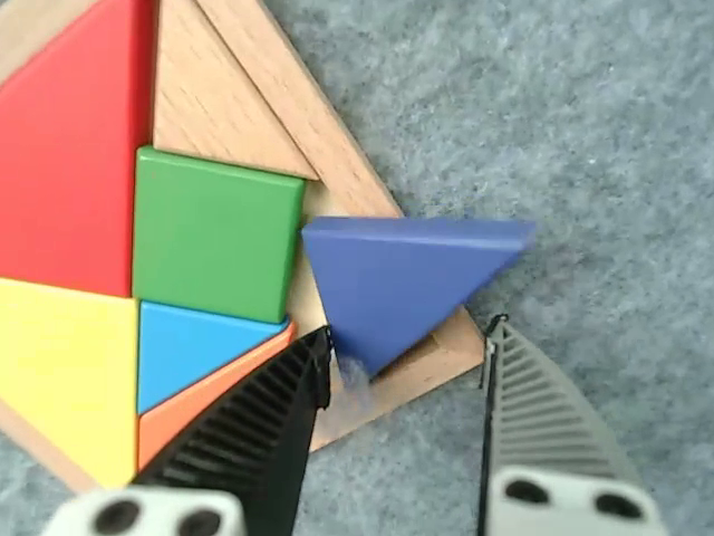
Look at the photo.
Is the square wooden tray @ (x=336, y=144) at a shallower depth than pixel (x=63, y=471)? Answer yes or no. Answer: yes
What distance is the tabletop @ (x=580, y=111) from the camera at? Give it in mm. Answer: 107 mm
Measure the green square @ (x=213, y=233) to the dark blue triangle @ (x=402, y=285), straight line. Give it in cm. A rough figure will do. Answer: 4 cm
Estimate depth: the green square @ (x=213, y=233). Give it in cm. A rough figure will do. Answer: 11 cm
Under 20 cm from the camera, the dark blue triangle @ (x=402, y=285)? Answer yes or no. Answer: yes
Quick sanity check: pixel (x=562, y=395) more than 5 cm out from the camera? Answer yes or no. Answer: yes
